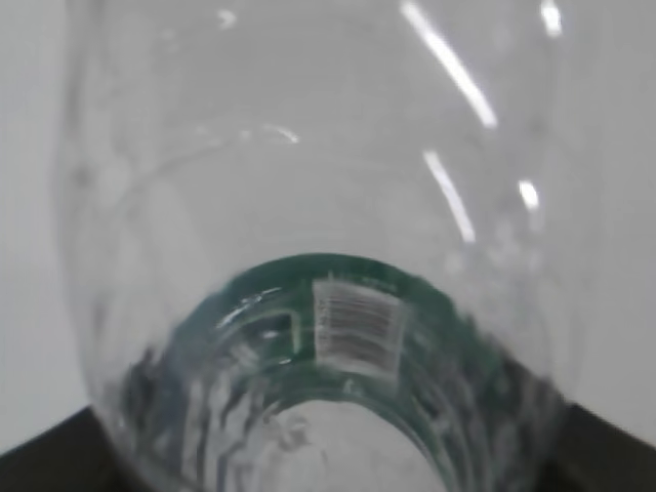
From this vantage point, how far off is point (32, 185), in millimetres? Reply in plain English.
Roughly 454 millimetres from the viewpoint.
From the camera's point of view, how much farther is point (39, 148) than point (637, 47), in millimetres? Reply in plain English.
Around 134 millimetres deeper.
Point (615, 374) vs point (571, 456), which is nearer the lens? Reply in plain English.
Point (571, 456), it seems.
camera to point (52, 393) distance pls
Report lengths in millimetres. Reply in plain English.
It's about 356 millimetres away.
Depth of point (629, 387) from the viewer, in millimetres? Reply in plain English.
Estimated at 324 millimetres.
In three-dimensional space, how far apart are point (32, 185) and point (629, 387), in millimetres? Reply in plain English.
Straight line: 497 millimetres.
